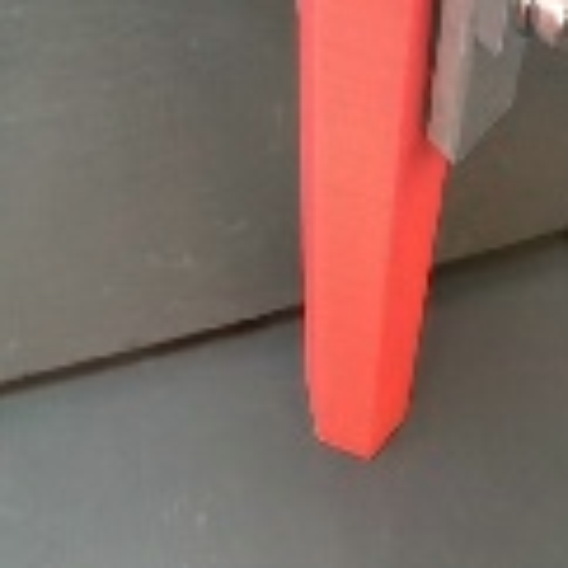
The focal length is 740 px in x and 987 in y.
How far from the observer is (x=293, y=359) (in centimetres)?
24.6

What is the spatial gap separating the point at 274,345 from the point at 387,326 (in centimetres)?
7.3

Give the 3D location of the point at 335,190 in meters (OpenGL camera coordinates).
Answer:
(0.011, 0.015, -0.159)

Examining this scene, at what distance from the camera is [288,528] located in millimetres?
223

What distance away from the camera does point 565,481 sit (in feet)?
0.731

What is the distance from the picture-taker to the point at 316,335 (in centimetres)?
19.7

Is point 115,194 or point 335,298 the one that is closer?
point 335,298

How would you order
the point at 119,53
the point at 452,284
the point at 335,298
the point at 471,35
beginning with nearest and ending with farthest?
the point at 471,35 < the point at 335,298 < the point at 119,53 < the point at 452,284

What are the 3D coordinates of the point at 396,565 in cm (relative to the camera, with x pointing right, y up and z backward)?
(3.3, -6.1, -21.6)

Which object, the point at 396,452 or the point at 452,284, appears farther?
the point at 452,284

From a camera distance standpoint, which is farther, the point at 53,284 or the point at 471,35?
the point at 53,284

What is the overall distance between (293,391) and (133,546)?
0.192 feet

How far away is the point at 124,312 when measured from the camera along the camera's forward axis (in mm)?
239

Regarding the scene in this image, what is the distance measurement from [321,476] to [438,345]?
0.171 feet

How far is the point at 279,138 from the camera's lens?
0.233 meters

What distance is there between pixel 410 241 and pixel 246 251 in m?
0.083

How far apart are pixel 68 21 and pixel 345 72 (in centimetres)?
11.5

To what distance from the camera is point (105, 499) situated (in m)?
0.230

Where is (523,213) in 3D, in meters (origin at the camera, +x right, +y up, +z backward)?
(0.083, 0.018, -0.248)

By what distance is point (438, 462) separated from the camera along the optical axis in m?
0.228

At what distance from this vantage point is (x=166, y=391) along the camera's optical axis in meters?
0.244

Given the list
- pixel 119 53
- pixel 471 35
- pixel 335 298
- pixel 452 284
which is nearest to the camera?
pixel 471 35

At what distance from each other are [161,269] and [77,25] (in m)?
0.061
